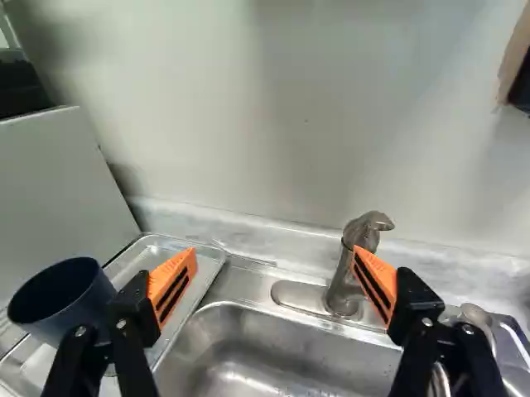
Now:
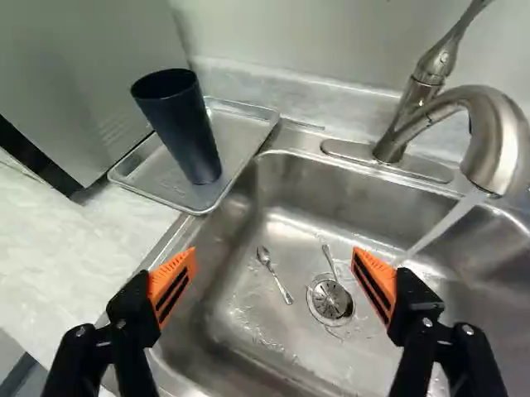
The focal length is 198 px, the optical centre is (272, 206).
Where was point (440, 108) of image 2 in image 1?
hidden
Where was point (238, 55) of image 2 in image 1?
[183, 199]
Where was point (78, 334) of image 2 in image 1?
on the gripper
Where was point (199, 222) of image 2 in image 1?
out of view
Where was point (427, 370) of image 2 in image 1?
on the gripper
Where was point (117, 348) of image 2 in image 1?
on the gripper
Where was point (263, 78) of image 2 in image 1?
[208, 220]
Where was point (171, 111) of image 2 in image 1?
[52, 330]
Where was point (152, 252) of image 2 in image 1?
out of view
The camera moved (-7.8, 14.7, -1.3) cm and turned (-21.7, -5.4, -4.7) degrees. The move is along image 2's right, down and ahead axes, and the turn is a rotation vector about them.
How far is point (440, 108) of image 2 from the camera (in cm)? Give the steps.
Same point in image 1: hidden, so can't triangulate
Estimated depth ≈ 23.7 cm
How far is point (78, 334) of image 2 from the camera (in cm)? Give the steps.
Same point in image 1: it moves with the camera, so can't triangulate
Estimated depth ≈ 9.8 cm
